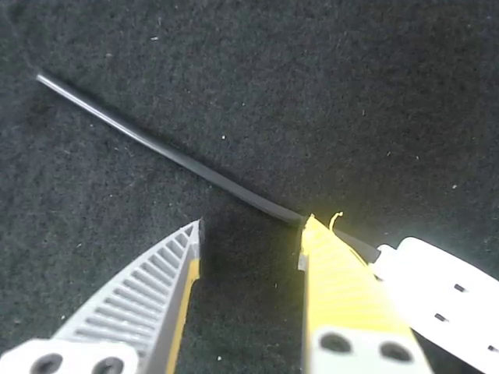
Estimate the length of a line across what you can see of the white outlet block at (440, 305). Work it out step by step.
Physical size ≈ 2.9 cm
Edges: (422, 336), (467, 263)
Size in the image = √((467 - 422)² + (336 - 263)²) = 86 px
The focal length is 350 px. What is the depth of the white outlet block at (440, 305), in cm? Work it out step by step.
Distance from the camera = focal length · physical size / size in the image = 350 · 2.9 / 86 = 11.8 cm
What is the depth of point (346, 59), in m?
0.127
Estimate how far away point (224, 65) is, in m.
0.123
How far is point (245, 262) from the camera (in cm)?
13.0
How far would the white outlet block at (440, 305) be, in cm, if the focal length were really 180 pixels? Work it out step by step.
Distance from the camera = focal length · physical size / size in the image = 180 · 2.9 / 86 = 6.1 cm
